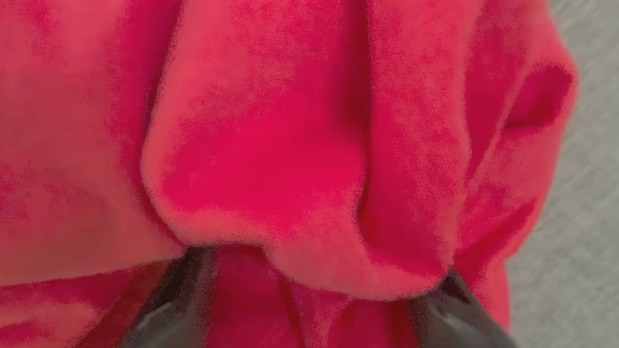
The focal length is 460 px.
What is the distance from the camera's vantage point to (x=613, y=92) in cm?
12.0

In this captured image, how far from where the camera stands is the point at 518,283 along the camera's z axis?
0.11 meters

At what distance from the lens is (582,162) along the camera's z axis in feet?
0.39

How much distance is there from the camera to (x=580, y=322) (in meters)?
0.11

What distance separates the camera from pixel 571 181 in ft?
0.38

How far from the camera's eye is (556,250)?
4.55 inches
